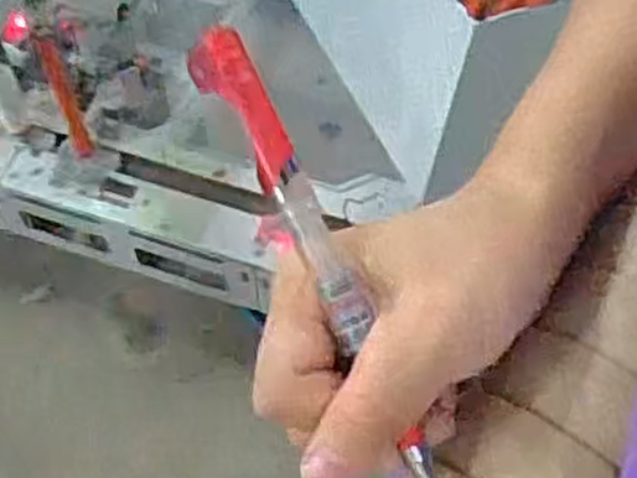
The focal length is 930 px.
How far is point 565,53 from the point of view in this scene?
0.33m

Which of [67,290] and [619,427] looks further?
[67,290]

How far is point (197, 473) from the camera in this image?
1291mm

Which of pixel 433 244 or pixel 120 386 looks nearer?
pixel 433 244

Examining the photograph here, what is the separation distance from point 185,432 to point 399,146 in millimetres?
526

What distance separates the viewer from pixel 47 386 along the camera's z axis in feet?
4.52

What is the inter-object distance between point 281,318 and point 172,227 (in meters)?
0.86

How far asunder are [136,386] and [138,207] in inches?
13.81

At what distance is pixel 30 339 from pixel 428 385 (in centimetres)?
124.4

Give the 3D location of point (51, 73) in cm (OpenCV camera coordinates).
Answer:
(-32.0, -19.8, 110.5)

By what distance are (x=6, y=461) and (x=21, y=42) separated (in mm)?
621

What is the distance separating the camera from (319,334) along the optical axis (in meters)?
0.27

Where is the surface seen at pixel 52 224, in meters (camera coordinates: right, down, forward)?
(-0.349, -0.019, 1.212)

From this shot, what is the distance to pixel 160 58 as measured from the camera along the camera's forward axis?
1236mm

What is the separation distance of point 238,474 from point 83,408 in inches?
10.19

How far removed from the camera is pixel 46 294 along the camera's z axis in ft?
4.73

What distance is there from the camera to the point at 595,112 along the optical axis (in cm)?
31.7

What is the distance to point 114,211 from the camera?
1.14 meters

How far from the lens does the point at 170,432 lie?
132.4cm

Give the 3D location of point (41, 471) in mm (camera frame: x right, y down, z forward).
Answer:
(-393, 329, 1311)
